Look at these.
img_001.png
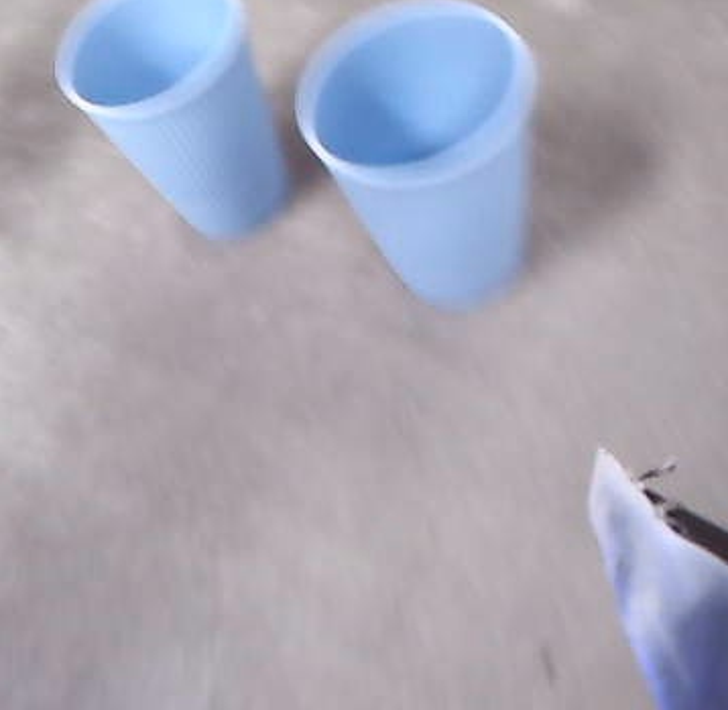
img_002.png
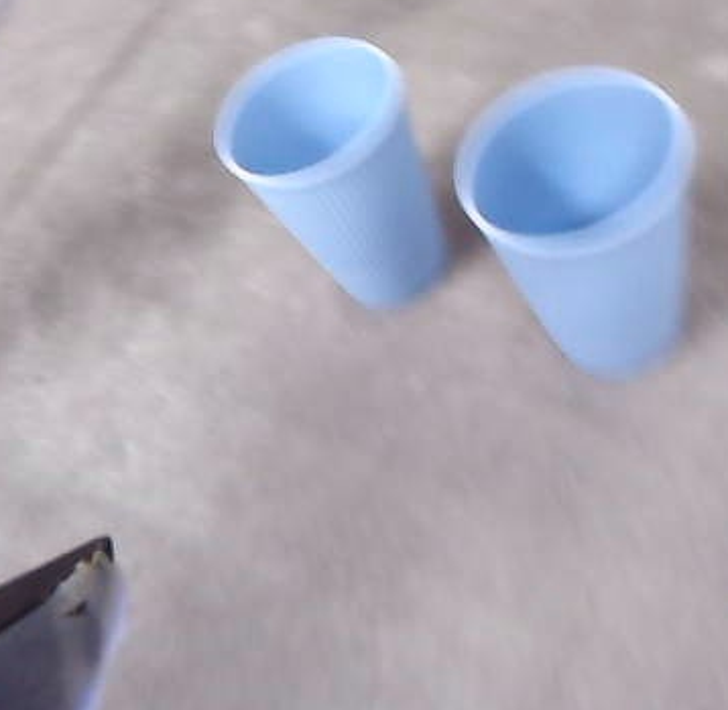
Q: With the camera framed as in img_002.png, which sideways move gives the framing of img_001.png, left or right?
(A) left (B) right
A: B
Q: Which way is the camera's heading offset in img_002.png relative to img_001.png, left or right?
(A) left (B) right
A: A
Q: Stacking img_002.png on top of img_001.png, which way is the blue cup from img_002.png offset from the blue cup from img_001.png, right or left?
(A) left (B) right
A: B
